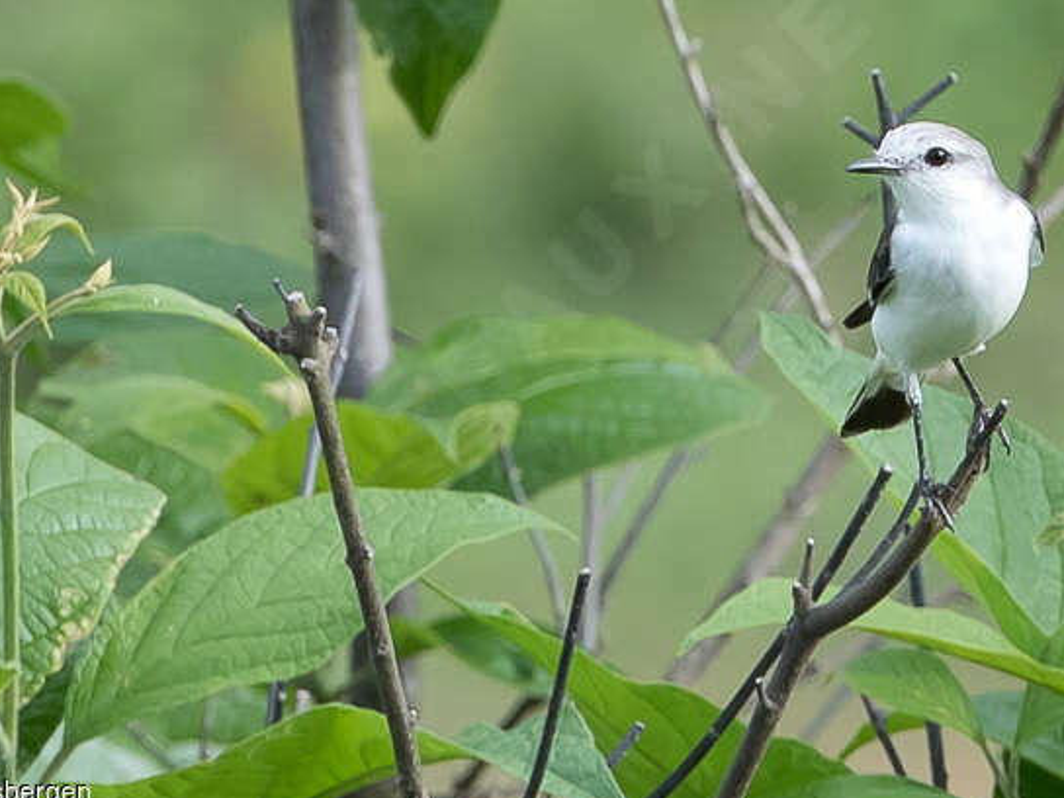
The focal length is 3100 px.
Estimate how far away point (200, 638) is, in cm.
87.8
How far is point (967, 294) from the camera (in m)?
0.760
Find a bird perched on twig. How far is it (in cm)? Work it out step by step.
Pixel: (937, 270)
Endpoints: (922, 493), (961, 130)
Apparent span = √((961 - 922)² + (493 - 130)²) = 365 px
Physical span ≈ 9.2 cm
Depth = focal length · physical span / apparent span = 3100 · 9.2 / 365 = 78.1 cm
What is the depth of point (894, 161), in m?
0.780
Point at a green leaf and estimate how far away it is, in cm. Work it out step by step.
Pixel: (266, 599)
Endpoints: (71, 693), (497, 497)
Apparent span = √((497 - 71)² + (693 - 497)²) = 469 px
Physical span ≈ 13.3 cm
Depth = focal length · physical span / apparent span = 3100 · 13.3 / 469 = 87.9 cm
